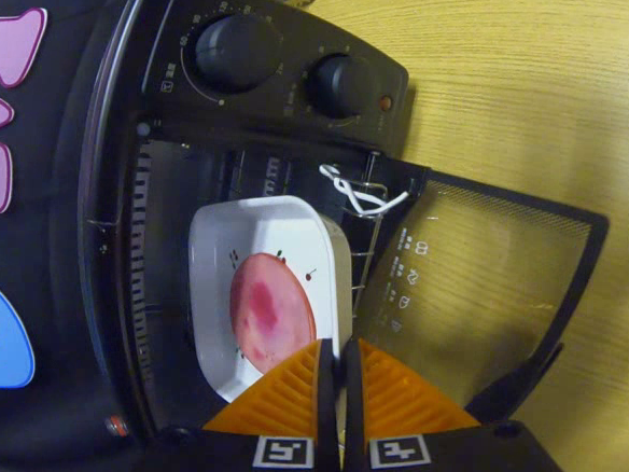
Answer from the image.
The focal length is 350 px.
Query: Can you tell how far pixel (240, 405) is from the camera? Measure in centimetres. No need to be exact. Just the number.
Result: 10
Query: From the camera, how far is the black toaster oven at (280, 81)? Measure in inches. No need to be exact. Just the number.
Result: 6
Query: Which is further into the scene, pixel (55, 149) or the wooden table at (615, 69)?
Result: pixel (55, 149)
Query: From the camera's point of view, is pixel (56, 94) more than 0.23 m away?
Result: Yes
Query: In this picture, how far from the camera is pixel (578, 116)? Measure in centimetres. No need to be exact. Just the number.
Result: 15
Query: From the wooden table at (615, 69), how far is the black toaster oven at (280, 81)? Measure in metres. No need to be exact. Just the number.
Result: 0.20
